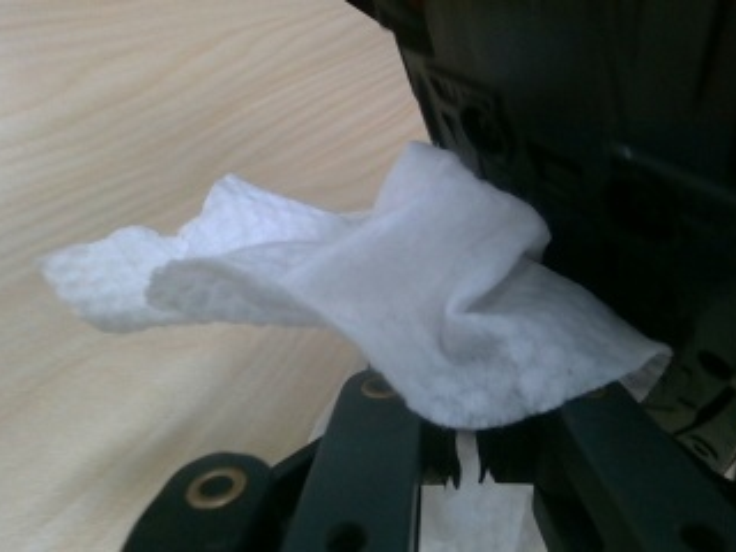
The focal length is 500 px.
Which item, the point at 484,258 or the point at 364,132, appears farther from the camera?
the point at 364,132

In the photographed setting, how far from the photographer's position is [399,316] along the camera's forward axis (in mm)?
79

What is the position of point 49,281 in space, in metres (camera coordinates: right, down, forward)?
(-0.091, 0.002, 0.151)

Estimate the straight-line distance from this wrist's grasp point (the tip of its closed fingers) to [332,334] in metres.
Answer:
0.072

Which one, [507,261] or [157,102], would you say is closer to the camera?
[507,261]

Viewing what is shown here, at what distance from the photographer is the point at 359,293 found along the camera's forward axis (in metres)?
0.083

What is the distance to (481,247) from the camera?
0.255 feet

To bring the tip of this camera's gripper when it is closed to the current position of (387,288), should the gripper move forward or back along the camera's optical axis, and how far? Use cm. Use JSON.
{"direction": "back", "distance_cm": 3.1}

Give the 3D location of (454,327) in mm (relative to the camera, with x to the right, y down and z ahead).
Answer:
(13, 8, 73)

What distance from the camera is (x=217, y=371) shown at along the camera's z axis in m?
0.154

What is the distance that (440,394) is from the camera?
0.234 ft

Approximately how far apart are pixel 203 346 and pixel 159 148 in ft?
0.309

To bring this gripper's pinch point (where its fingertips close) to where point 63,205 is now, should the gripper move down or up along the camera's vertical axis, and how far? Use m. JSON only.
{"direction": "up", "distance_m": 0.031}

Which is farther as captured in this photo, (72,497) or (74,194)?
(74,194)

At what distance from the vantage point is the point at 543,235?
0.076 meters

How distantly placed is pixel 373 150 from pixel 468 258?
0.638ft

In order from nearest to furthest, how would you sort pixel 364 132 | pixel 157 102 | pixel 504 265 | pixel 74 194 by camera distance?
pixel 504 265, pixel 74 194, pixel 157 102, pixel 364 132

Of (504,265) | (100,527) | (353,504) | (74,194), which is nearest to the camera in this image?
(353,504)

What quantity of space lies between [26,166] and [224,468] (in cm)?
16.5

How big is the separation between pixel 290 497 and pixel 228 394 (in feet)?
0.297

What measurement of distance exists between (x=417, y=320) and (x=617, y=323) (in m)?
0.031

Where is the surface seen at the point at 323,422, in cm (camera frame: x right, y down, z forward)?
(-1.3, 4.4, 15.3)

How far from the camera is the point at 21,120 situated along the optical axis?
0.192m

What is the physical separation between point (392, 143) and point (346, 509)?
24.2 cm

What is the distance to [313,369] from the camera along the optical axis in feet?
0.543

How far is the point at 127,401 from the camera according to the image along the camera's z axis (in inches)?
5.50

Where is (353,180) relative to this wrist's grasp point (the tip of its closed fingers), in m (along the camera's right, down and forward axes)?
(-0.025, -0.053, 0.126)
